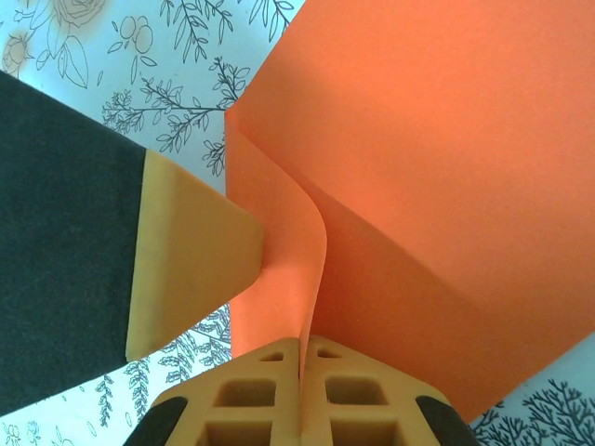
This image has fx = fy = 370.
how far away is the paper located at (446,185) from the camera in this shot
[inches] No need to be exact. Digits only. 3
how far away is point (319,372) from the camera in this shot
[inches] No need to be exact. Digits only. 3
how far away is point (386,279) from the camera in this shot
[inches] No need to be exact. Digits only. 3
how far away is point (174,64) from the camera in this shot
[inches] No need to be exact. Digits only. 5
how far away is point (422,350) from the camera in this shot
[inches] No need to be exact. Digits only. 3
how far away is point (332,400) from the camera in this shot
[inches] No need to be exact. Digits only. 3
